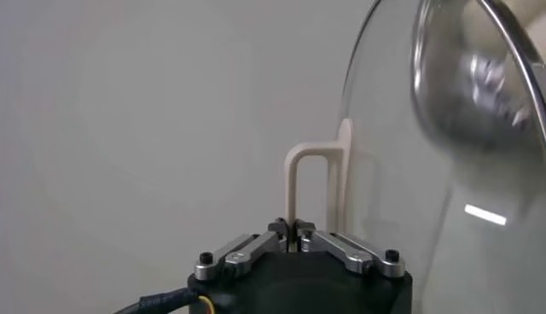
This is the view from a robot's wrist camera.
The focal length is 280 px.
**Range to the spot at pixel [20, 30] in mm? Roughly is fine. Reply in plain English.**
From the viewpoint of this photo, the spot at pixel [20, 30] is 600 mm away.

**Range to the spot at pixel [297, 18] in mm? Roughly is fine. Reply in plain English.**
From the viewpoint of this photo, the spot at pixel [297, 18] is 524 mm away.

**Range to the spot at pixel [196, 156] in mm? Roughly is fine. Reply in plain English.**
From the viewpoint of this photo, the spot at pixel [196, 156] is 590 mm away.

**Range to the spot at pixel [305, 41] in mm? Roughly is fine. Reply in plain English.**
From the viewpoint of this photo, the spot at pixel [305, 41] is 529 mm away.

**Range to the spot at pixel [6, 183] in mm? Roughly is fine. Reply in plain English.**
From the viewpoint of this photo, the spot at pixel [6, 183] is 661 mm away.

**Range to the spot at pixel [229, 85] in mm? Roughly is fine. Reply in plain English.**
From the viewpoint of this photo, the spot at pixel [229, 85] is 558 mm away.

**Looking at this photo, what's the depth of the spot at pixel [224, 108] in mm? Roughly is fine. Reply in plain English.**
The spot at pixel [224, 108] lies at roughly 567 mm from the camera.

